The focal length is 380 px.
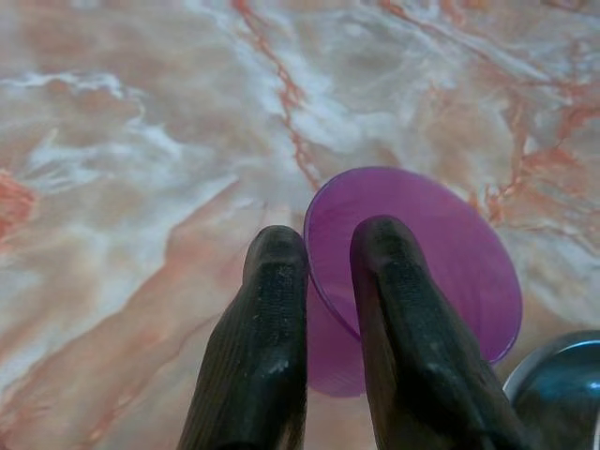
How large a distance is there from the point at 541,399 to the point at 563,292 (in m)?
0.081

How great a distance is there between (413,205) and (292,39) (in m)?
0.247

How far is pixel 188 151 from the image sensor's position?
22.8cm

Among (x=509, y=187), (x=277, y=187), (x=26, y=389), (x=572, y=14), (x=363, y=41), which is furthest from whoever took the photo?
(x=572, y=14)

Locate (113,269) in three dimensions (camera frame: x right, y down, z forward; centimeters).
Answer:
(-8.8, 2.1, 17.6)

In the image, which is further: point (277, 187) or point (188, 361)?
point (277, 187)

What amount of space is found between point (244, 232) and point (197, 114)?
95 mm

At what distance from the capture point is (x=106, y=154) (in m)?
0.213

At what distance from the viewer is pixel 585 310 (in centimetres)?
23.2

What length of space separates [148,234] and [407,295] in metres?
0.156

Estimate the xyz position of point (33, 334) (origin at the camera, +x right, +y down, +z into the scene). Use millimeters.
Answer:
(-109, 44, 154)

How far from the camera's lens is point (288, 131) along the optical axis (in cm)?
25.9

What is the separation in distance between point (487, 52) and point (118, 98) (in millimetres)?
376

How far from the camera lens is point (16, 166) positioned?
0.195 metres

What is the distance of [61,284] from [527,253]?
0.267 metres

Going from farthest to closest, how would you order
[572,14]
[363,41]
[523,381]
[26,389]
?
1. [572,14]
2. [363,41]
3. [523,381]
4. [26,389]

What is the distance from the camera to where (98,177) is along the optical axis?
0.203m

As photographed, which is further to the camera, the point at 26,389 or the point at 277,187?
the point at 277,187

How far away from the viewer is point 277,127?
259 millimetres

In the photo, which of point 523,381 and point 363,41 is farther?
point 363,41

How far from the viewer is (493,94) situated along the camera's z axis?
0.359 metres

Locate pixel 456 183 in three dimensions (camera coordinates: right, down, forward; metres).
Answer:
(0.110, -0.030, 0.270)

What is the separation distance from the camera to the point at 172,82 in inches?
10.25
